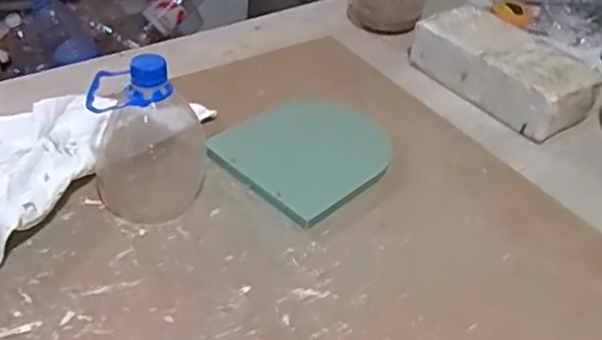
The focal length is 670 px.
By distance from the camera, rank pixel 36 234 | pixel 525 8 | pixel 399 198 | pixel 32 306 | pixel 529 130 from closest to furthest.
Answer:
pixel 32 306, pixel 36 234, pixel 399 198, pixel 529 130, pixel 525 8

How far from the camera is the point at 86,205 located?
599 millimetres

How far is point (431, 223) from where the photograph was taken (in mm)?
630

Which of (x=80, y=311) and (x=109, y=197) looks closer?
(x=80, y=311)

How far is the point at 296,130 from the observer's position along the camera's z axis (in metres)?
0.68

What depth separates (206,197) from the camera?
0.62m

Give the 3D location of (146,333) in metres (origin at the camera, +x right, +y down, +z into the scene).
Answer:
(-0.117, 0.124, 0.500)

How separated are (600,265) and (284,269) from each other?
0.944 ft

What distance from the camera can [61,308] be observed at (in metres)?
0.51

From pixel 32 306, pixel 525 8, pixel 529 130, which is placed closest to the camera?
pixel 32 306

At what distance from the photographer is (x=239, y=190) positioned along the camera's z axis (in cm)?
63.3

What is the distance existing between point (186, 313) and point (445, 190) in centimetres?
28.9

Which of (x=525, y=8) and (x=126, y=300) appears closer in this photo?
(x=126, y=300)

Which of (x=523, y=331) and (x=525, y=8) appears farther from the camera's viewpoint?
(x=525, y=8)

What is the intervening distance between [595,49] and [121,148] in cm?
68.5

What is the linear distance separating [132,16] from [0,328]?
1.30 m

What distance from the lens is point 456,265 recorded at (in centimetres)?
59.1

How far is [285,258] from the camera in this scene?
0.57 meters

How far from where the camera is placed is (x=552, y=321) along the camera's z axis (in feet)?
1.82

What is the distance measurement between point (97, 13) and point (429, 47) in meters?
1.13

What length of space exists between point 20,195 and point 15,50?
115.6 cm

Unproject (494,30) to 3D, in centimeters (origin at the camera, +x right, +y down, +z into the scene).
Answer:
(23.4, -16.9, 81.9)

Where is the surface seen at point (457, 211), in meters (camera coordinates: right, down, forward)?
(0.149, 0.040, 0.645)
